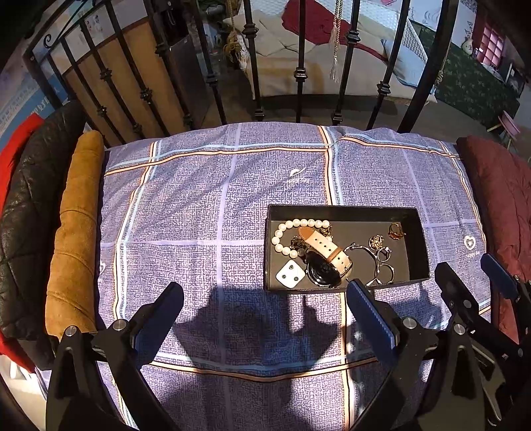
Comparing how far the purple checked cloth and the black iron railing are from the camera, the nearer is the purple checked cloth.
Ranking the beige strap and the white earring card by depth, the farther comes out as the white earring card.
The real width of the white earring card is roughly 2.9cm.
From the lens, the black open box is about 20.9cm away.
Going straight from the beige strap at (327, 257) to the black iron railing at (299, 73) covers 45.9cm.
